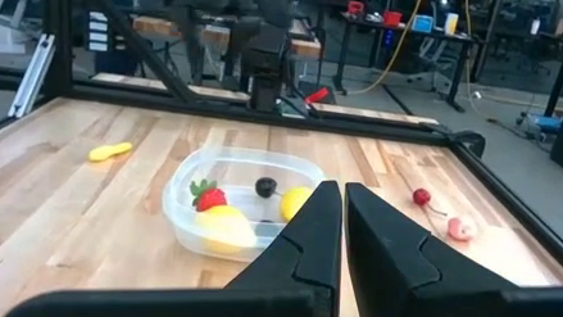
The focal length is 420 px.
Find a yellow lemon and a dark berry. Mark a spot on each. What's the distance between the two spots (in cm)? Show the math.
Yellow lemon: at (230, 236), depth ≈ 38.0 cm
Dark berry: at (267, 185), depth ≈ 51.3 cm
Gap in the image plane ≈ 3.5 cm
Depth gap = 51.3 - 38.0 = 13.3 cm
Straight-line distance = sqrt(gap in the image plane^2 + depth gap^2) = sqrt(3.5^2 + 13.3^2) = 13.8 cm
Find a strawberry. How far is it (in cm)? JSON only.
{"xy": [209, 198], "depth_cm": 43.0}
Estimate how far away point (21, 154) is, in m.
0.525
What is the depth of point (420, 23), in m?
3.847
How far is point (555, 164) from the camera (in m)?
3.294
